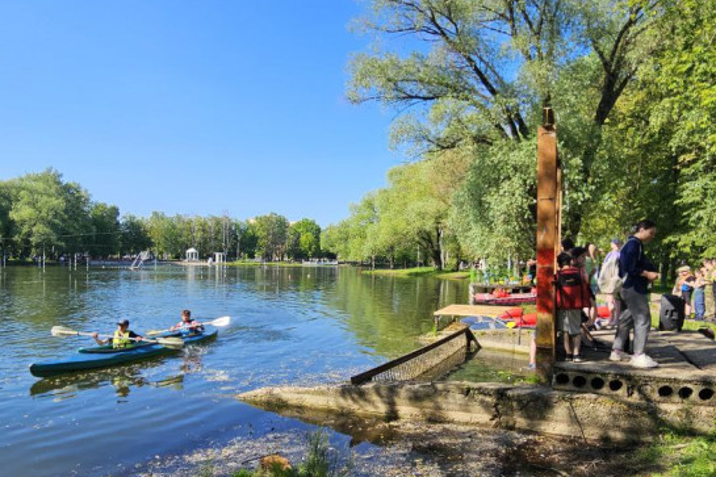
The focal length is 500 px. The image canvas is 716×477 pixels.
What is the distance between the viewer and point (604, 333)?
12.1m

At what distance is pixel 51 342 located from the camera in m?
17.7

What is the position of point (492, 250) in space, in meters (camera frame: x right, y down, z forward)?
(5.76, 0.58, 21.32)

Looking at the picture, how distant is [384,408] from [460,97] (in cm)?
1476

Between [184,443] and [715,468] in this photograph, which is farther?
[184,443]

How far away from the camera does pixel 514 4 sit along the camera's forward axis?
20346 millimetres

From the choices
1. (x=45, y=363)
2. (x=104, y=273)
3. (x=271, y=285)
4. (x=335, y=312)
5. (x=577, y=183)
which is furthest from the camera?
(x=104, y=273)

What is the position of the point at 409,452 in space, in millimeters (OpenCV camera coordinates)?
(767, 3178, 7136)

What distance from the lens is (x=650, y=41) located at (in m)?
19.1

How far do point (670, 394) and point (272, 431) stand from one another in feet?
21.2

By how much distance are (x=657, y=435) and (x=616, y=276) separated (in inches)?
94.5

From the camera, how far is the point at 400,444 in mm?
7509

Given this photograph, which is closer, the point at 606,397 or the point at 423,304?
the point at 606,397

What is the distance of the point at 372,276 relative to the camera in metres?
77.2

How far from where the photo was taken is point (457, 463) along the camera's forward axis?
21.5 ft

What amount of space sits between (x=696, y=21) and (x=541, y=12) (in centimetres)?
558

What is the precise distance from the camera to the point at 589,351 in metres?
9.28

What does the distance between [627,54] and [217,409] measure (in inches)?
767

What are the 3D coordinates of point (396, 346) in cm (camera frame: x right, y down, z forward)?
(139, 390, 1761)

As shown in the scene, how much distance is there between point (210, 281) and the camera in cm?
6188

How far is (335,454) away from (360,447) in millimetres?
615

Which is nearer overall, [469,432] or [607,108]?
[469,432]

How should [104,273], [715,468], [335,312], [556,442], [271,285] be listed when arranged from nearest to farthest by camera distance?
[715,468]
[556,442]
[335,312]
[271,285]
[104,273]
